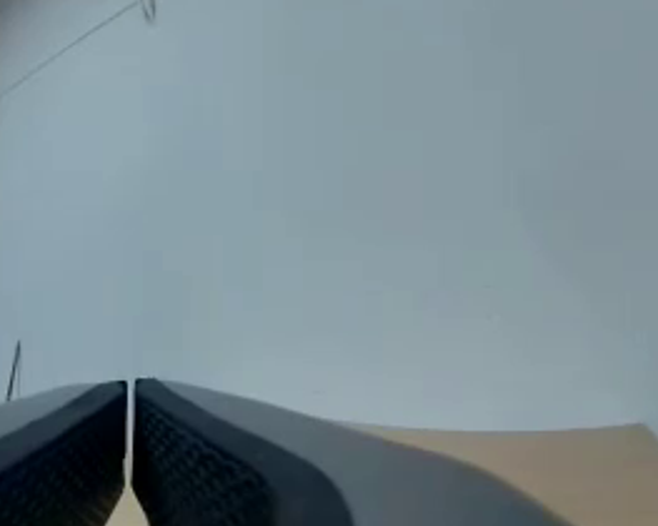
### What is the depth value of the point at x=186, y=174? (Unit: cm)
103.0 centimetres from the camera.

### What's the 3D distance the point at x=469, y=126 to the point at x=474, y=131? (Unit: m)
Around 0.015 metres.

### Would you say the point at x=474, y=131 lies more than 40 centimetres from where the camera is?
yes

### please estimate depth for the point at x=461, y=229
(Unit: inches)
I'd say 33.9 inches.

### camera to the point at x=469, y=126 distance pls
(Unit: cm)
Somewhere near 84.2 centimetres.

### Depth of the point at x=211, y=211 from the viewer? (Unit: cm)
101.4 centimetres.

